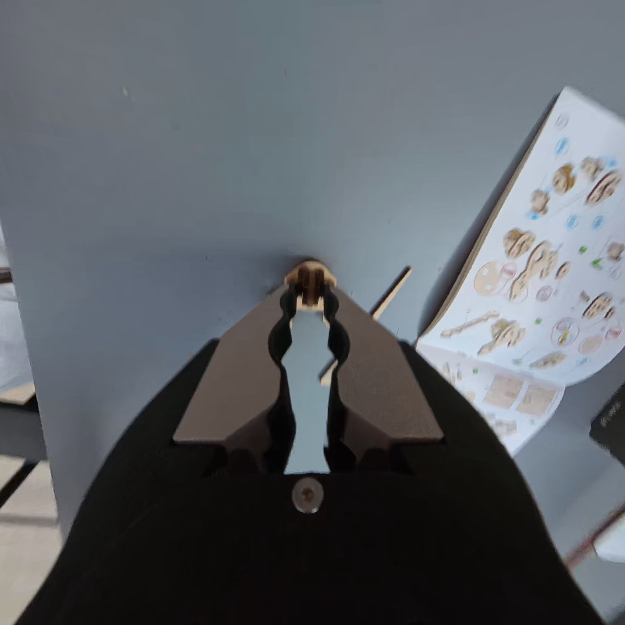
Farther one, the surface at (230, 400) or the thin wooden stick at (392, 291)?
the thin wooden stick at (392, 291)
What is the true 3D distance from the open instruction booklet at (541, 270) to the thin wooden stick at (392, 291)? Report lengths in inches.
3.7 inches
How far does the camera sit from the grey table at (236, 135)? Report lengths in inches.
5.4 inches
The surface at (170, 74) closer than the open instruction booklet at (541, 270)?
yes
